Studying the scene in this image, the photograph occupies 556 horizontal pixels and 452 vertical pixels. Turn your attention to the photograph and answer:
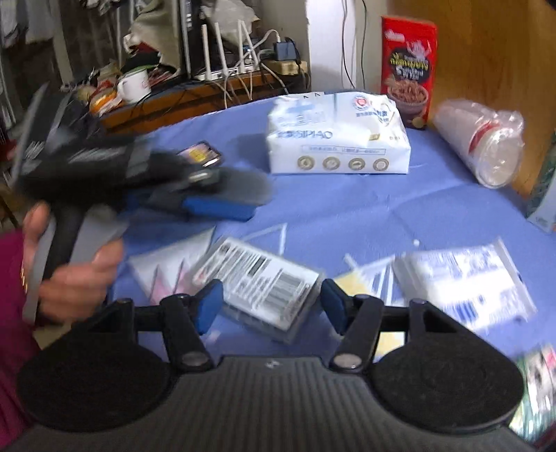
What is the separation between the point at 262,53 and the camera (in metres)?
0.622

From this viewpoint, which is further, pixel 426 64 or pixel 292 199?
pixel 426 64

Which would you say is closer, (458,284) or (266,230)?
(458,284)

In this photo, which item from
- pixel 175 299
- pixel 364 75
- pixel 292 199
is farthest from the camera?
pixel 364 75

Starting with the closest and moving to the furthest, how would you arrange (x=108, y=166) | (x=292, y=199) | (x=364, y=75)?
(x=108, y=166)
(x=292, y=199)
(x=364, y=75)

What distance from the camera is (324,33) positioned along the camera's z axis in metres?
0.538

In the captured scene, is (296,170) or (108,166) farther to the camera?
(296,170)

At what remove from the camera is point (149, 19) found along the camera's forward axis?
1.993ft

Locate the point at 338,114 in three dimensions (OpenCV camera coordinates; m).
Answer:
(0.075, -0.119, 0.257)

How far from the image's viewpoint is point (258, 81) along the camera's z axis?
2.032 ft

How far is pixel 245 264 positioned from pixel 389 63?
0.378 m

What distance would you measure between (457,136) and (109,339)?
406 mm

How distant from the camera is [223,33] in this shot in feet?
1.915

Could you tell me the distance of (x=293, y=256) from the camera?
19.7 cm

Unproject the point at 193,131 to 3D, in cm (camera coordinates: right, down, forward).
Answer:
(-13.4, -16.3, 42.0)

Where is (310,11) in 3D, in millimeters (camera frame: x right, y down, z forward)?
(103, -547, 491)

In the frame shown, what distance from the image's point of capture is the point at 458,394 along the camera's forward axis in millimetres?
36

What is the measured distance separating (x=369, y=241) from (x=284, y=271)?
7.7cm

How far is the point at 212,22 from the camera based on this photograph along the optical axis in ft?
1.830

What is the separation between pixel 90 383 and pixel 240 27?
31.45 inches

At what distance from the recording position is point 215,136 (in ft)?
1.268

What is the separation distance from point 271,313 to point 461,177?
0.914 ft

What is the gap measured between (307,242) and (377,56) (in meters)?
0.583
